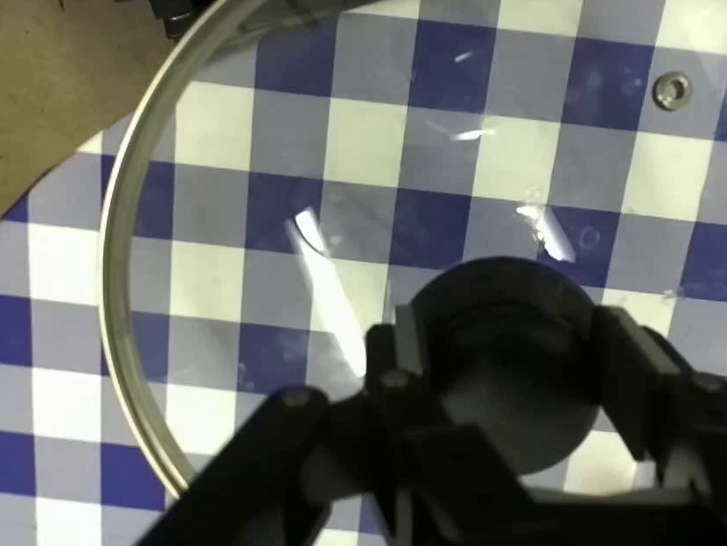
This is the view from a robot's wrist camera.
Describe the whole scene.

A clear glass lid with a metal rim lies over a blue and white checkered cloth, with a round black knob between the dark gripper fingers. A small metal ring is set in the glass near the upper right, and bright reflections show on the surface. A brown surface and part of a black object are visible at the upper left.

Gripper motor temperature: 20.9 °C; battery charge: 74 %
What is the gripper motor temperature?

The gripper motor temperature is 20.9 °C.

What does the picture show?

It shows a dark gripper at the black knob of a glass lid on a blue and white checkered cloth.

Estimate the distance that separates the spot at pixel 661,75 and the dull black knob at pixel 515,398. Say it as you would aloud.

Twenty-four centimetres.

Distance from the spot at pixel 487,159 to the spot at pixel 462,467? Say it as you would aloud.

Twenty-seven centimetres.

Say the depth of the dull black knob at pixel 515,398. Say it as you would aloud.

Fifteen centimetres.

